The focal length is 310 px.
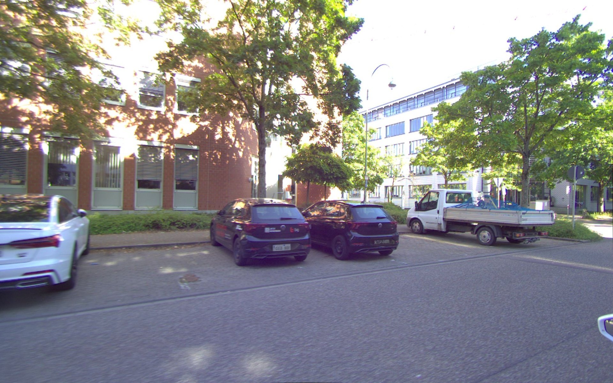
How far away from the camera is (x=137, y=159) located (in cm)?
1562

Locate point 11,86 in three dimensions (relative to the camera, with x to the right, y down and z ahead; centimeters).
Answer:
(-778, -270, 820)

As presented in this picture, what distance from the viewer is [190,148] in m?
16.9

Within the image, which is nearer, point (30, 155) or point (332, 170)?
point (30, 155)

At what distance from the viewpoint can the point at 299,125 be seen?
37.6ft

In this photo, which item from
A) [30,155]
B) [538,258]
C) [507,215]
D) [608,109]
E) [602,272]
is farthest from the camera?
[608,109]

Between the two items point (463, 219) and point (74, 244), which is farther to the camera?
point (463, 219)

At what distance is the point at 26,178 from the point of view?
13.4 m

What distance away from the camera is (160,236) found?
9.65 metres

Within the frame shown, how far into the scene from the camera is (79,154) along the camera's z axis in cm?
1428

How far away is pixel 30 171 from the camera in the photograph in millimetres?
13436

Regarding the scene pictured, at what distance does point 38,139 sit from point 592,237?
23747 mm

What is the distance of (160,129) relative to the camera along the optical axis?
1598 cm

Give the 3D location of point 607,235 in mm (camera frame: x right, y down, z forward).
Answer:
(13316, 1798, 14037)

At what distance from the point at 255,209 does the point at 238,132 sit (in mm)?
12322

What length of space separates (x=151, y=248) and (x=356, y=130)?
26.6m

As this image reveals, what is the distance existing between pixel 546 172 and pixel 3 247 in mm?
38134

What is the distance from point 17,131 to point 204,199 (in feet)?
26.8

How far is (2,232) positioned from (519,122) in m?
20.9

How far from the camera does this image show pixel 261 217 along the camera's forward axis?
6.71 metres

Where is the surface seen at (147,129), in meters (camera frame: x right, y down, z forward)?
(-8.05, -3.09, 15.72)

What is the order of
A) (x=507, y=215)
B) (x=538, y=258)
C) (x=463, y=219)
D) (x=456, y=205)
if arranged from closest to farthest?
(x=538, y=258)
(x=507, y=215)
(x=463, y=219)
(x=456, y=205)

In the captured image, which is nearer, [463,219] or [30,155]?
[463,219]
